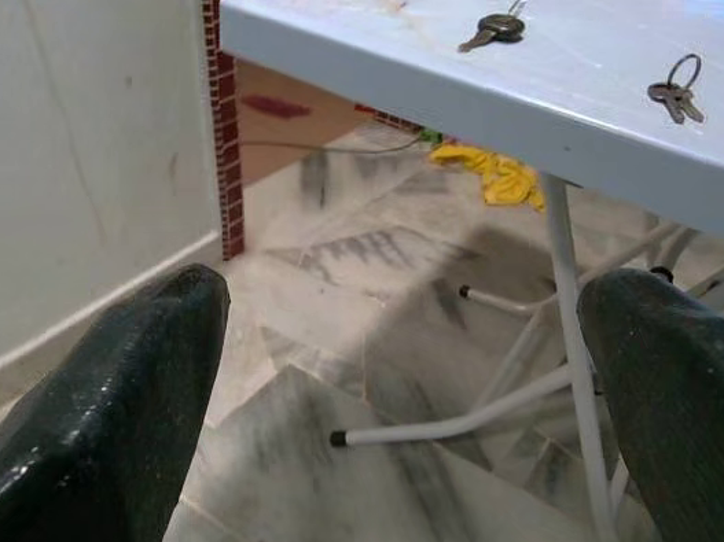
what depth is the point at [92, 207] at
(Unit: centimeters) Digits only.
99.0
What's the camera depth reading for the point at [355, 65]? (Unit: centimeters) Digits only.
41.0
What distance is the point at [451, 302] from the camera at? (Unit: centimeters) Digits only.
129.8
